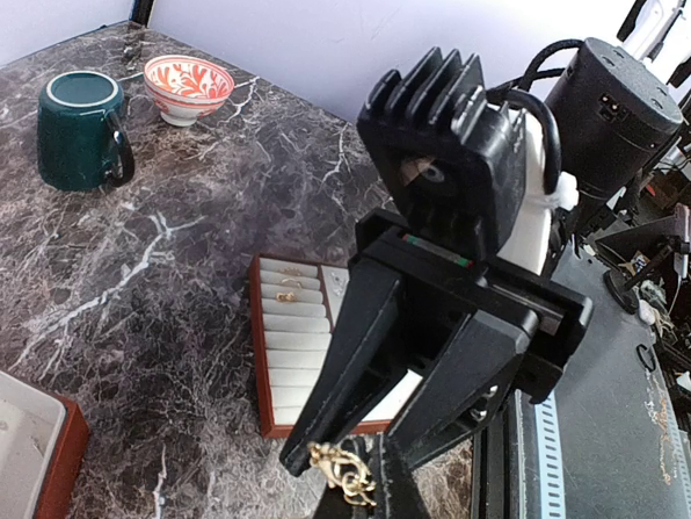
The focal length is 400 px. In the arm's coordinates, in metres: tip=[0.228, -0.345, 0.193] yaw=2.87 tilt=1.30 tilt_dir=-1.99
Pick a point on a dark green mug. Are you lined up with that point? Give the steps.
Dark green mug: at (86, 153)
Spot straight below the gripper: below the picture
Offset right in the picture ≈ -0.206 m
Offset up in the picture ≈ 0.232 m
Picture right, in the arm's axes = (cos(yaw), sin(yaw)) = (cos(2.87), sin(2.87)) = (-0.963, 0.268)
Picture up, in the arm's axes = (-sin(yaw), cos(yaw)) = (-0.268, -0.963)
Move = offset right × picture right + offset up × picture up = -0.206 × (-0.963, 0.268) + 0.232 × (-0.268, -0.963) = (0.136, -0.279) m
New position = tip + move = (0.228, -0.345) + (0.136, -0.279) = (0.364, -0.624) m
Length of the move = √(0.136² + (-0.279)²) = 0.310 m
Lined up (within 0.02 m)? 0.310 ≥ 0.02, so no
